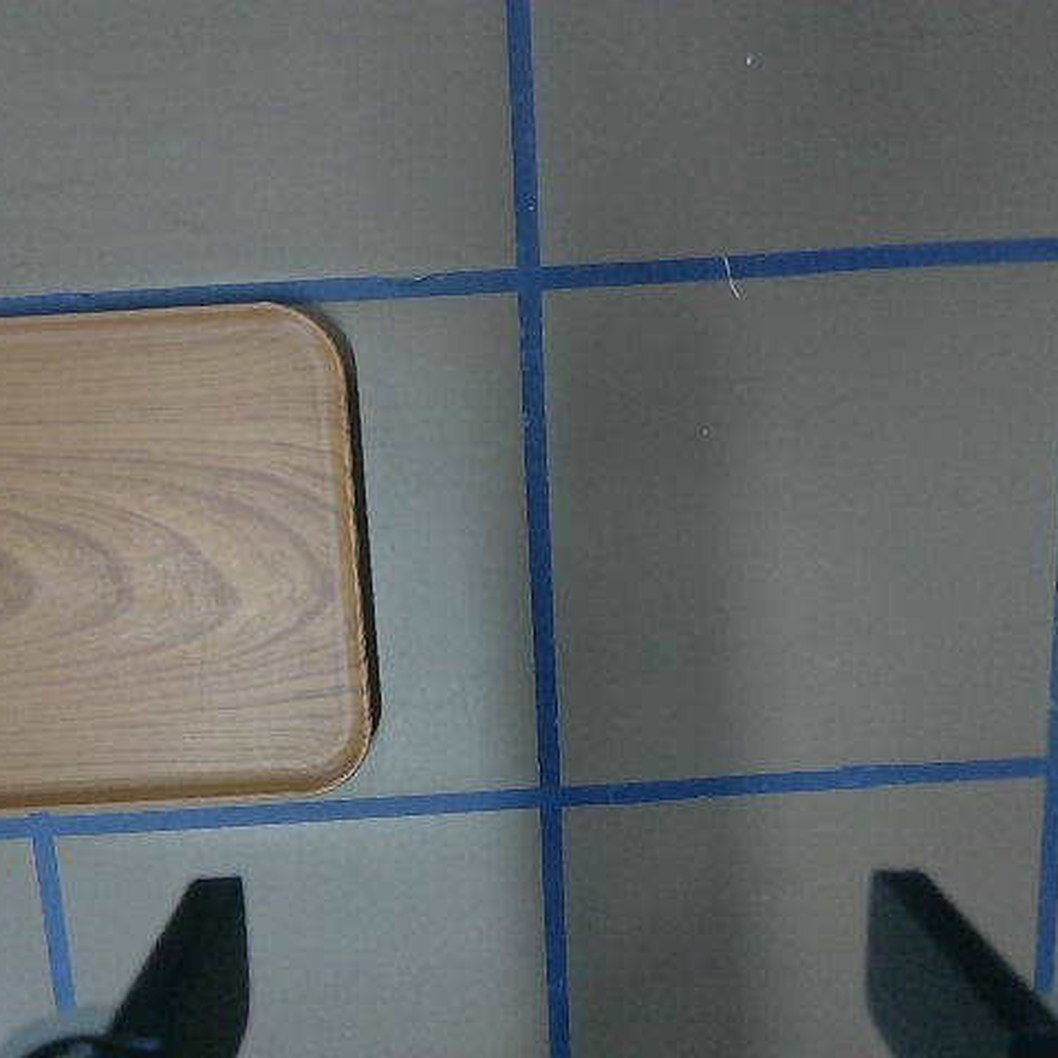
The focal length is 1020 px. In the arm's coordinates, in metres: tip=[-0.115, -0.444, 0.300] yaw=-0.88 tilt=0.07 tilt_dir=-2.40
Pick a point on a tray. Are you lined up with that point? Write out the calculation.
Tray: pixel (60, 567)
Where the gripper would land: (496, 542)
Error right in the image ≈ -0.196 m
Error up in the image ≈ -0.009 m
Image right, in the arm's axes = (cos(yaw), sin(yaw)) = (cos(-0.88), sin(-0.88)) = (0.637, -0.771)
Image up, in the arm's axes = (-sin(yaw), cos(yaw)) = (0.771, 0.637)
Move = error right × image right + error up × image up = -0.196 × (0.637, -0.771) + (-0.009) × (0.771, 0.637) = (-0.132, 0.145) m
Target = tip + move = (-0.115, -0.444) + (-0.132, 0.145) = (-0.247, -0.299) m
Distance to move = √((-0.132)² + 0.145²) = 0.196 m
Lined up (within 0.02 m)? 0.196 ≥ 0.02, so no
